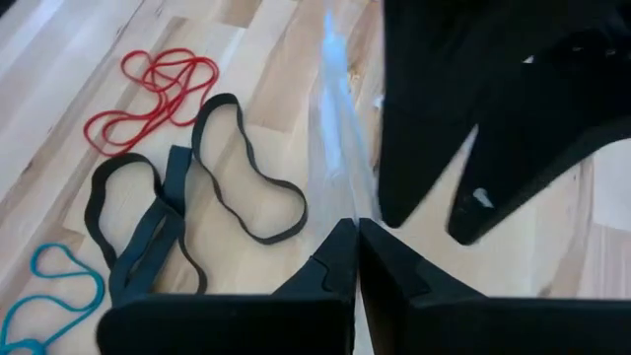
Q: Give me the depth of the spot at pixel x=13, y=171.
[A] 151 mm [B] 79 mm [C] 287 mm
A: C
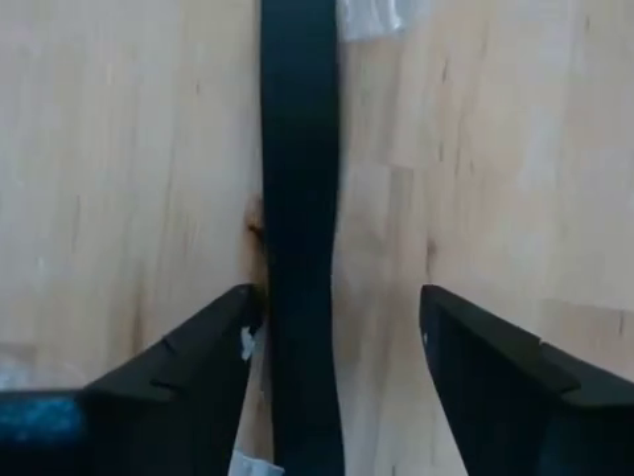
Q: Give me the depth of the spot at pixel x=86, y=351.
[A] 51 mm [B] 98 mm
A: B
